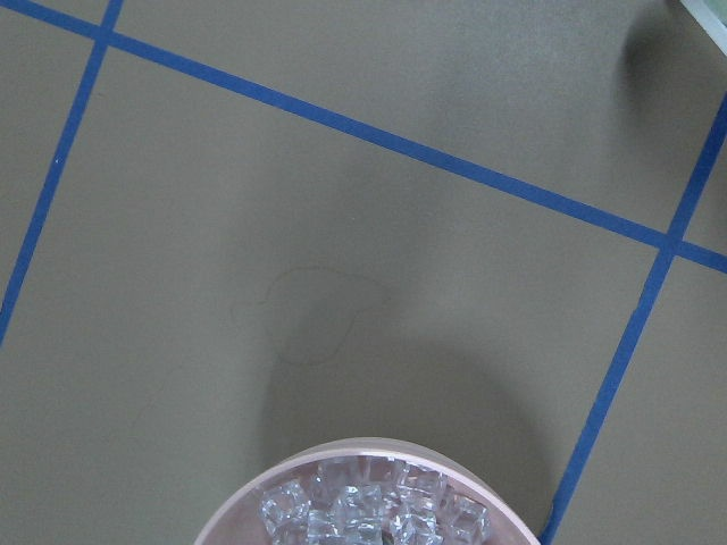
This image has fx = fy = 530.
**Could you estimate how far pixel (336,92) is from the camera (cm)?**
approximately 34.7 cm

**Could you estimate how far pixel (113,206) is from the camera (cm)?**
approximately 36.5 cm

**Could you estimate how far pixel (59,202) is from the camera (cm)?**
approximately 36.9 cm

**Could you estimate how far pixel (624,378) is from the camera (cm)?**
approximately 33.5 cm

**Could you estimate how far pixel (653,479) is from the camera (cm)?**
approximately 33.5 cm

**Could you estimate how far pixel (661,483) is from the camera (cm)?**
approximately 33.4 cm

